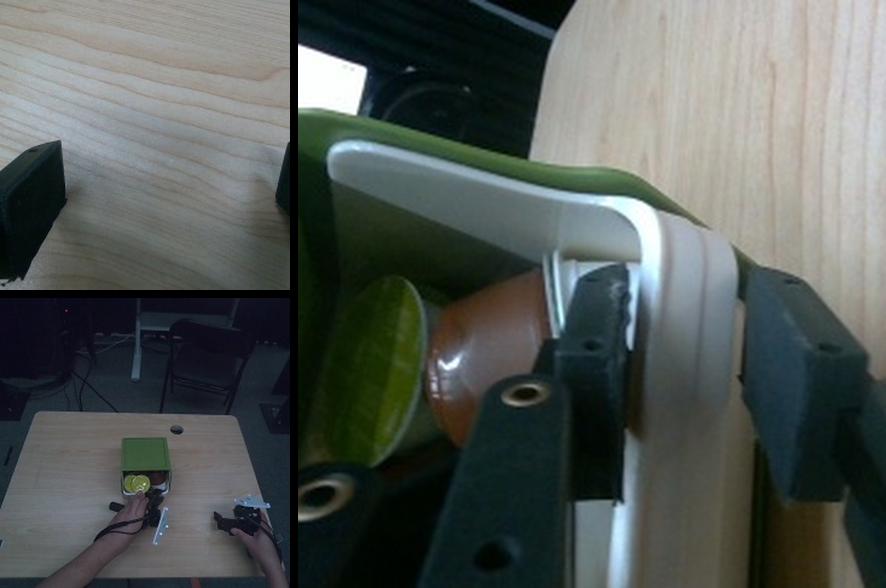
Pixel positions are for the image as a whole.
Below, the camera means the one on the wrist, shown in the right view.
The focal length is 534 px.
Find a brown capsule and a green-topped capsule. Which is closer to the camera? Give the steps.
Brown capsule: pixel (485, 354), depth ≈ 10.8 cm
Green-topped capsule: pixel (373, 368), depth ≈ 14.4 cm
Compare the depths: 10.8 < 14.4
Closer to the camera: brown capsule
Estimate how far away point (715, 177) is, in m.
0.204
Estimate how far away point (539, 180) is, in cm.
9.6
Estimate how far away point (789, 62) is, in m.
0.177
